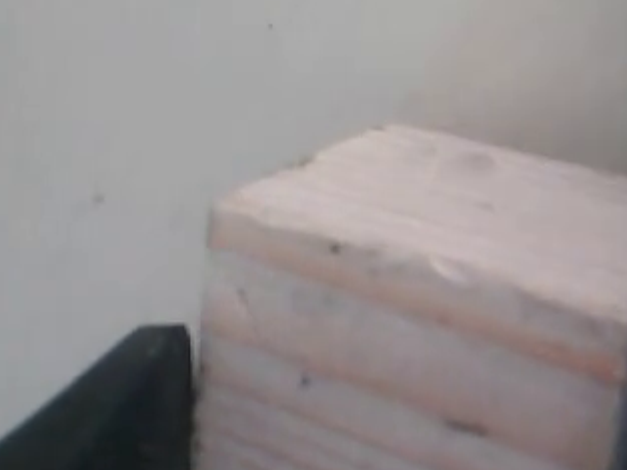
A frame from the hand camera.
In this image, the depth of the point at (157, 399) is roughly 107 mm.
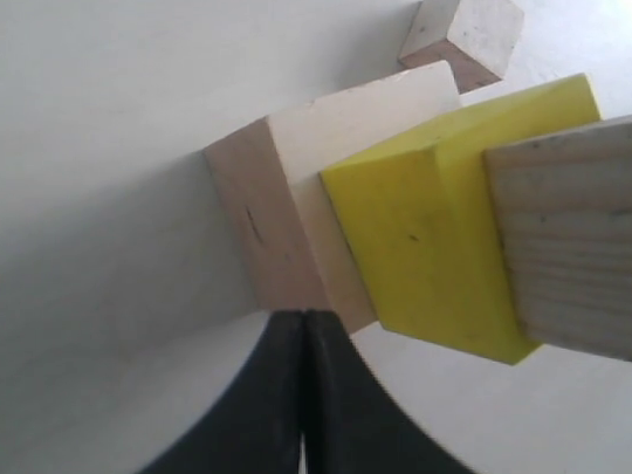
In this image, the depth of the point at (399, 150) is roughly 152 mm.
